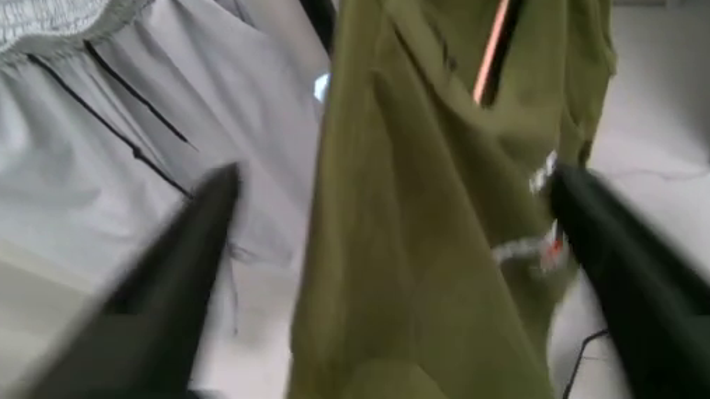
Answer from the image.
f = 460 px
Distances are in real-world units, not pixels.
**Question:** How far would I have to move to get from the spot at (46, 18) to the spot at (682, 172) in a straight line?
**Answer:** ~1274 mm

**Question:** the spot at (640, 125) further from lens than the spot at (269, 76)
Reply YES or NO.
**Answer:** YES

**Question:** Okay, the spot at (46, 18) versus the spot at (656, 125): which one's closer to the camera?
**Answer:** The spot at (46, 18)

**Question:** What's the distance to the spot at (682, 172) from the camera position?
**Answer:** ~1085 mm

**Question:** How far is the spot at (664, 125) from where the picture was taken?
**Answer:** ~1166 mm

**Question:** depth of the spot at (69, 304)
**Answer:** ~1182 mm

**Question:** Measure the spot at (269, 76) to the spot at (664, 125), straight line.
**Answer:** ~1161 mm

